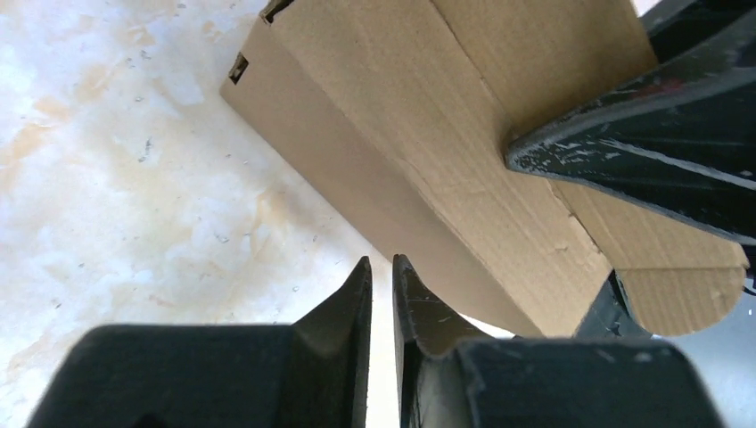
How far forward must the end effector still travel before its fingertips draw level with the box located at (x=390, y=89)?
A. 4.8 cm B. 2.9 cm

B.

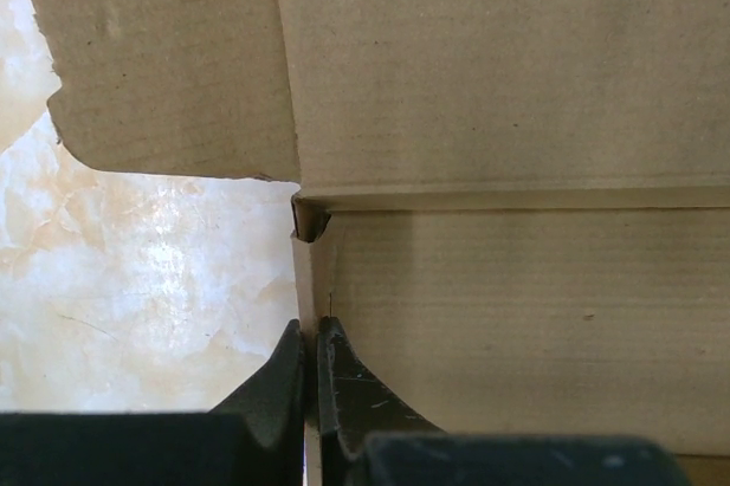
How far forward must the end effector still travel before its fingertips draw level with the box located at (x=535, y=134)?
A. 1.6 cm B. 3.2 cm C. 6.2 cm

A.

